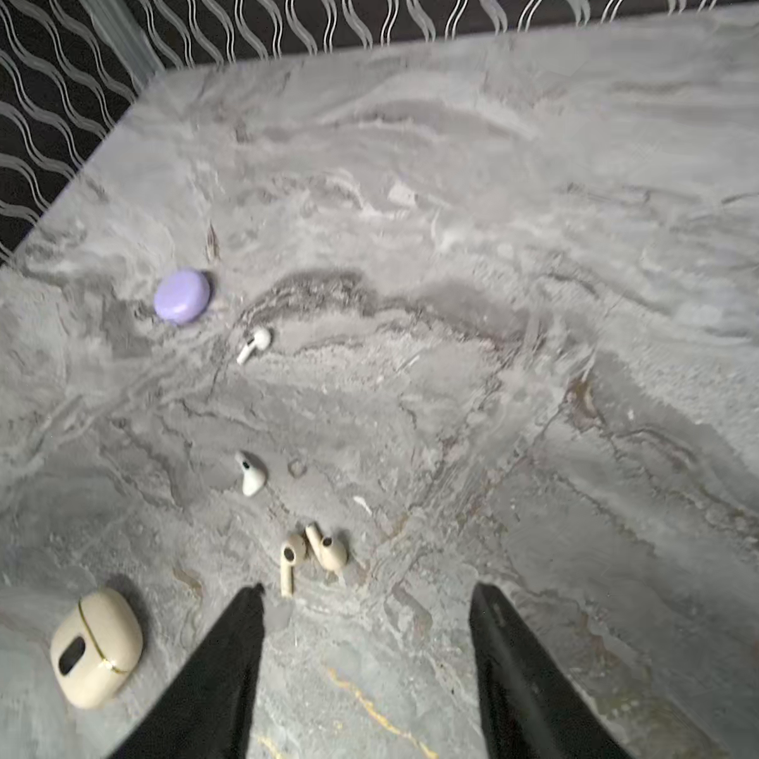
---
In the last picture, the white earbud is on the left.
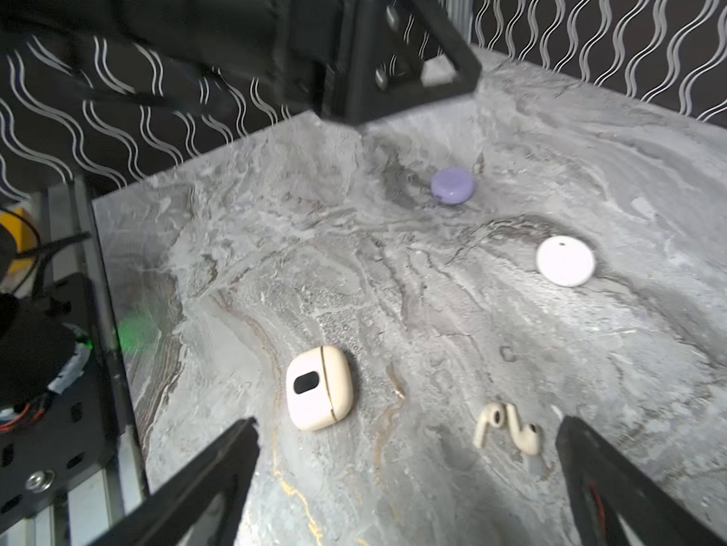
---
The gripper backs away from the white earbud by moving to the left.
